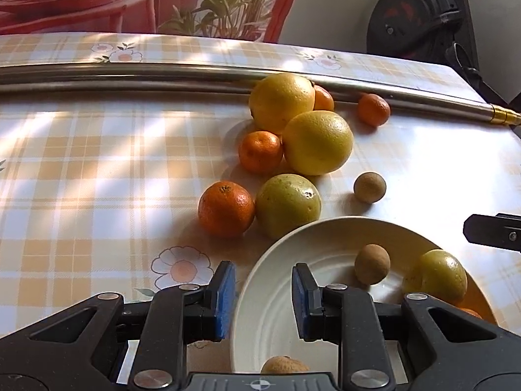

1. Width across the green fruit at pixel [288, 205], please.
Around 47 mm.
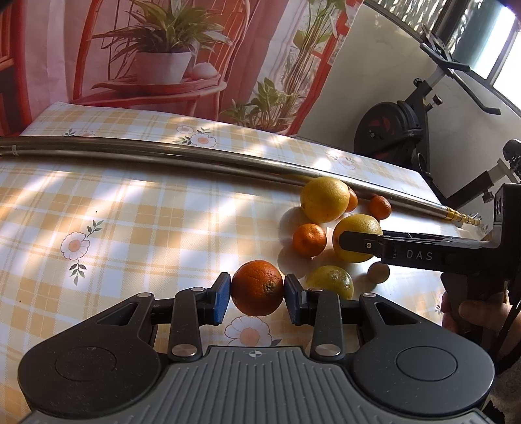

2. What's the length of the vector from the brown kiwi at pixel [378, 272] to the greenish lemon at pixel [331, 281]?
Around 93 mm.
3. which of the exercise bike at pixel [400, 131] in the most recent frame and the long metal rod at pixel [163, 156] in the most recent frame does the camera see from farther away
The exercise bike.
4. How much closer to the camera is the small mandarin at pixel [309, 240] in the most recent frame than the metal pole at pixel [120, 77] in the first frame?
81 mm.
